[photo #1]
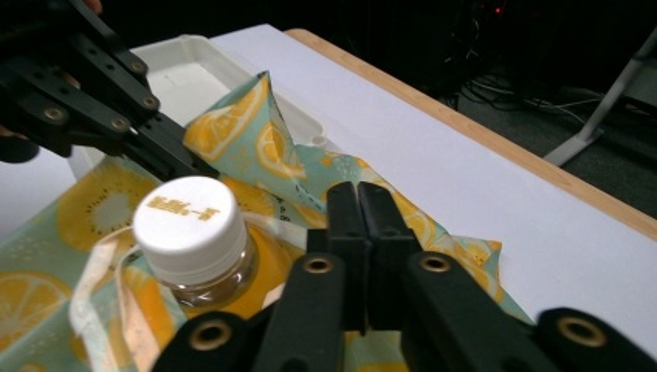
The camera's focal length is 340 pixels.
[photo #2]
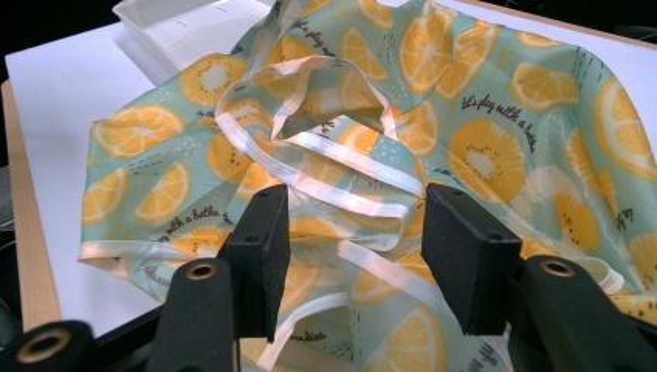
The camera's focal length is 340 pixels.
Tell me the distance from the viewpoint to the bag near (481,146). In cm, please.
Approximately 17 centimeters
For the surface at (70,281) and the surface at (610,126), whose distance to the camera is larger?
The surface at (70,281)
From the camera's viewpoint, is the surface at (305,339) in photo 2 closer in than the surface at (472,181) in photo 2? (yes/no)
Yes
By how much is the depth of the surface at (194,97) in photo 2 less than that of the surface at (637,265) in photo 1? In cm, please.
6 centimeters
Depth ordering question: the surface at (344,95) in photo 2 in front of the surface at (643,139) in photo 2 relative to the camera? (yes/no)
No
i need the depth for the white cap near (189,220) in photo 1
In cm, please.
Approximately 10 centimeters
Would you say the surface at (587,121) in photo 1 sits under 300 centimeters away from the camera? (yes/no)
Yes
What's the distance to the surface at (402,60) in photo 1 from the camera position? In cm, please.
Approximately 165 centimeters
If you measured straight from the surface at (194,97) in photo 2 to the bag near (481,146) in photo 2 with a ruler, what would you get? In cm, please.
Approximately 18 centimeters
